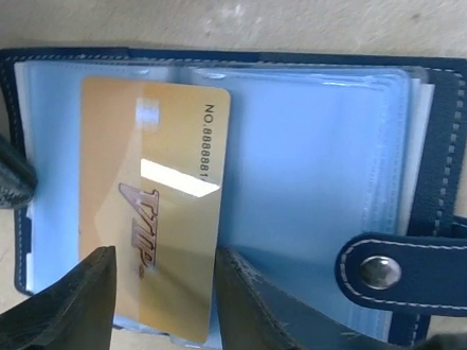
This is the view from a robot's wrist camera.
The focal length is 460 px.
> Tell me how far into the scene the card holder seen at x=443, y=256 sits, measured from the camera.
a) 532mm b) 123mm c) 255mm
b
> distance camera the gold credit card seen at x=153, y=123
a) 150mm b) 97mm
a
> To get my fingers lined up with the card holder seen at x=443, y=256, which way and how far do I move sideways?
a) 75mm to the right b) 75mm to the left
a
> Tell me the sideways offset of the gold credit card relative to the end effector. [millimetres]
3mm to the left
